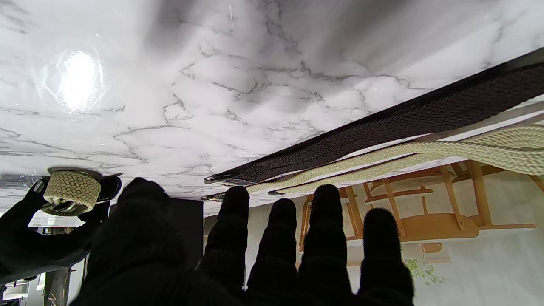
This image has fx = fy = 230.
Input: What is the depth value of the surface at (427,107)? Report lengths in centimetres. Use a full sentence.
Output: The depth of the surface at (427,107) is 17.9 centimetres.
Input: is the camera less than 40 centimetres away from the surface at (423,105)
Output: Yep
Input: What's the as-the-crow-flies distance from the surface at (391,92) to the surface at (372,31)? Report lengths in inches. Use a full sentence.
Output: Measured point to point, the surface at (391,92) and the surface at (372,31) are 2.7 inches apart.
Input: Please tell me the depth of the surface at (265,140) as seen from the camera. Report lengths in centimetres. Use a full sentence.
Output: The distance from the camera to the surface at (265,140) is 23.8 centimetres.
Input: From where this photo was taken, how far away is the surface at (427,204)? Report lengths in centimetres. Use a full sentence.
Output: The camera is separated from the surface at (427,204) by 54.9 centimetres.
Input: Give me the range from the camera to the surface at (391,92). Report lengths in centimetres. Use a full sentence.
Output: From the lens, the surface at (391,92) is about 17.3 centimetres away.
